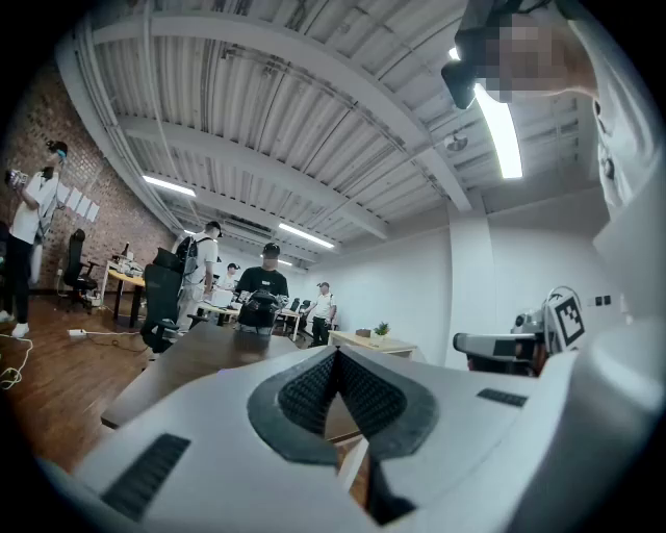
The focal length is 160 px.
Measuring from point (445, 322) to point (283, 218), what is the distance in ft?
12.521

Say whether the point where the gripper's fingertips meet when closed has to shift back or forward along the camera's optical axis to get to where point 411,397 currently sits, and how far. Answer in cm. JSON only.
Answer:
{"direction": "back", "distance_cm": 5.4}

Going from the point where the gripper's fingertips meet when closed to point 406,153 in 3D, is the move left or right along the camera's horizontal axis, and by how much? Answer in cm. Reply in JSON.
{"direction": "right", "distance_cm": 82.3}

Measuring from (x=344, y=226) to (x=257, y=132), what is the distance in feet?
8.070

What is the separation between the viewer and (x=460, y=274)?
65.44 inches

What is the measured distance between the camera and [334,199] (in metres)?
2.414

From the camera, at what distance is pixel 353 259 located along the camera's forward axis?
151.72 inches

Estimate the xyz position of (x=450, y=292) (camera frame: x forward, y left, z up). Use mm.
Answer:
(1875, -1575, -328)

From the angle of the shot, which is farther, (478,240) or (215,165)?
(215,165)

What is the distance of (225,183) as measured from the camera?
251.1 cm

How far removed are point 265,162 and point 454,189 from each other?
2.464m

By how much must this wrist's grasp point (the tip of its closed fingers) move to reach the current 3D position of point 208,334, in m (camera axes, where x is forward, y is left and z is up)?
(0.712, 0.845, -0.385)

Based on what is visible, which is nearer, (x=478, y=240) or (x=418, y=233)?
(x=478, y=240)

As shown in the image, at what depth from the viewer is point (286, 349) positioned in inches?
40.81

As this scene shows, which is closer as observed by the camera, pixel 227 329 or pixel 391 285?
pixel 227 329

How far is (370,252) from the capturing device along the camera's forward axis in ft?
11.178

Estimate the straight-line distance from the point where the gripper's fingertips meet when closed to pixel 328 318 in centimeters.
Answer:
322.2

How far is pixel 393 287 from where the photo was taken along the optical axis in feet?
8.867

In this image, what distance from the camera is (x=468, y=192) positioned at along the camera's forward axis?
1.699 meters

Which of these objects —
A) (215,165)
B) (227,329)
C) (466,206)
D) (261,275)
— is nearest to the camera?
(227,329)

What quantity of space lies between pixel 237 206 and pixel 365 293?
3.422m

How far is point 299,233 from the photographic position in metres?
2.926

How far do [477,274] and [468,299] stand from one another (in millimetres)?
315

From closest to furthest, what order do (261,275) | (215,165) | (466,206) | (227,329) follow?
(227,329)
(261,275)
(466,206)
(215,165)

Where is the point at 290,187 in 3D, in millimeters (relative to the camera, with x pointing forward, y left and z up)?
(2116, 661, 1186)

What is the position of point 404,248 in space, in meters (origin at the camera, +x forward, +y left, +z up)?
(2.710, -1.245, 0.364)

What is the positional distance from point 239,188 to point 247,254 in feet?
9.072
